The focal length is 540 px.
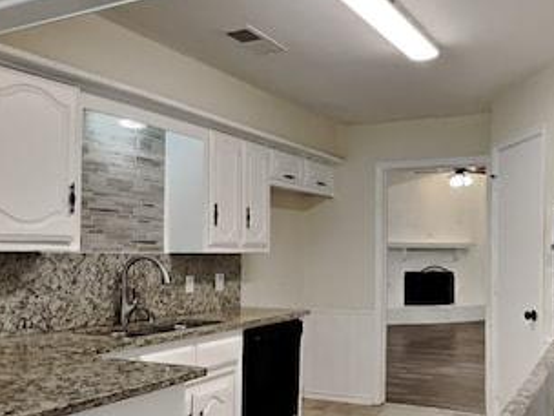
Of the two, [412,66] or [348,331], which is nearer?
[412,66]

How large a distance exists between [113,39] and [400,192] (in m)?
6.86

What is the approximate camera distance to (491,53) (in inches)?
128

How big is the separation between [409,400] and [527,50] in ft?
10.8

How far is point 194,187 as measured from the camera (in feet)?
11.7

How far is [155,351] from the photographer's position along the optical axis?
8.96ft

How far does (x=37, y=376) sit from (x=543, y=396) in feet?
5.25

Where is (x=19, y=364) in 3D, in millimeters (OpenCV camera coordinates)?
(-888, 566, 2111)

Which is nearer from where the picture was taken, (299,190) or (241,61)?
(241,61)

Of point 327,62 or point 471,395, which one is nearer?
point 327,62

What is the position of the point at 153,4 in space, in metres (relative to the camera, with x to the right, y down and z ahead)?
(-0.57, -1.01, 2.99)

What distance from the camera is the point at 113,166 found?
337 centimetres

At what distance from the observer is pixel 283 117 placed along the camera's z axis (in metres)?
4.54

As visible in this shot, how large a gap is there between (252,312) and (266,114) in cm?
155

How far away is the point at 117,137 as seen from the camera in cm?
341

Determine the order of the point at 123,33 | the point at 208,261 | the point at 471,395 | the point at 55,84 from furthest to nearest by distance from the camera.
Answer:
the point at 471,395 → the point at 208,261 → the point at 123,33 → the point at 55,84

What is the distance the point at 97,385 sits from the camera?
5.77 ft

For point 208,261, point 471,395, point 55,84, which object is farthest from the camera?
point 471,395

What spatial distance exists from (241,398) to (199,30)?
7.09ft

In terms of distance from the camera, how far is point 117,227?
11.0ft

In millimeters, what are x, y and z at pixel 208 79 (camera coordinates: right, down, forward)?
(-414, -848, 3878)

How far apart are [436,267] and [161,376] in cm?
872

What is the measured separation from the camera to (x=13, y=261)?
2.80 meters
